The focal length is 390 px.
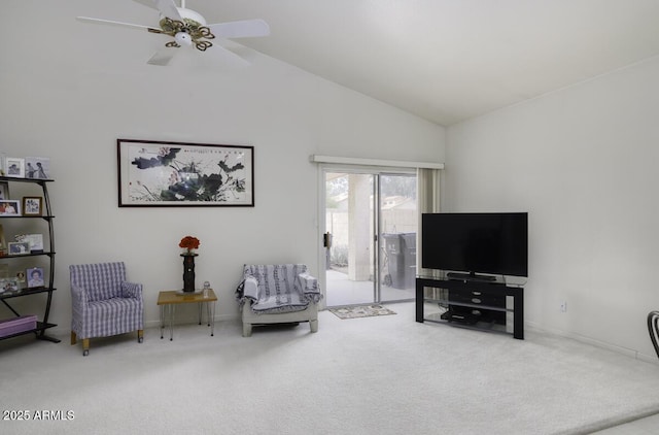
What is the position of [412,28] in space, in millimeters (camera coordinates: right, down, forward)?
(789, -1798, 3697)

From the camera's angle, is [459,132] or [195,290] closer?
[195,290]

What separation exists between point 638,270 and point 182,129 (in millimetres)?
4964

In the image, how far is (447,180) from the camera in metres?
5.96

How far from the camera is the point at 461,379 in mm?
3094

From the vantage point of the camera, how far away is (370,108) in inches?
221

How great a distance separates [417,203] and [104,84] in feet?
14.2

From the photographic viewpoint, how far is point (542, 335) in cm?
423

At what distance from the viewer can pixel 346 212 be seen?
557cm

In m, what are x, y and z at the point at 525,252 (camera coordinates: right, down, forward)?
(2.16, 0.38, 4.28)

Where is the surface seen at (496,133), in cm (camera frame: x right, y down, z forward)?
(216, -109, 503)

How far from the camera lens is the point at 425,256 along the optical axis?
5.00 metres

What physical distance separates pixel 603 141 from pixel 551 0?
1578 mm

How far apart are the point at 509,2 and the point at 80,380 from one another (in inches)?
178

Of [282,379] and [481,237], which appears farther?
[481,237]

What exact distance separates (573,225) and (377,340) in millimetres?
2382

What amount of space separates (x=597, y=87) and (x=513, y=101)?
96 cm

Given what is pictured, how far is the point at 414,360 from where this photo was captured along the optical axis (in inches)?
138

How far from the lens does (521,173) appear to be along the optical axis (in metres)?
4.68

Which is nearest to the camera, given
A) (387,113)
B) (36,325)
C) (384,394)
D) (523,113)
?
(384,394)

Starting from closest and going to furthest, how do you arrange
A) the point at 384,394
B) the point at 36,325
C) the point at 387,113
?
the point at 384,394
the point at 36,325
the point at 387,113

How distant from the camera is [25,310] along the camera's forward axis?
13.7 feet

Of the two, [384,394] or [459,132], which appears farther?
[459,132]
